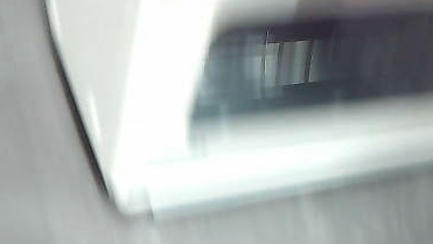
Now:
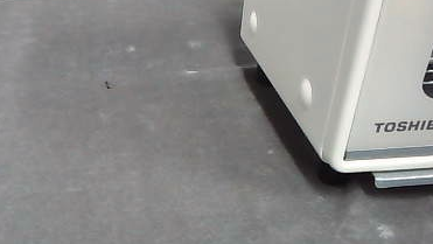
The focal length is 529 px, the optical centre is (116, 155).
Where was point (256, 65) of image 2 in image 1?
hidden
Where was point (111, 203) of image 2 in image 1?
out of view
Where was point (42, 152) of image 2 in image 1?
out of view
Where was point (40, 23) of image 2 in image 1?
out of view
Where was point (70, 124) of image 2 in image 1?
out of view
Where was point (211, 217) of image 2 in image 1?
out of view
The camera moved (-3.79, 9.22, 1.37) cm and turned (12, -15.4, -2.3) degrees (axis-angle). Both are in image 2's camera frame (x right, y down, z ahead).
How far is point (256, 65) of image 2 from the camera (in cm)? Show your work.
Match in image 1: hidden, so can't triangulate
Depth by eye ≈ 49.8 cm
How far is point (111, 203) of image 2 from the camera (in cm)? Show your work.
Match in image 1: out of view, so can't triangulate
Depth by eye ≈ 33.2 cm
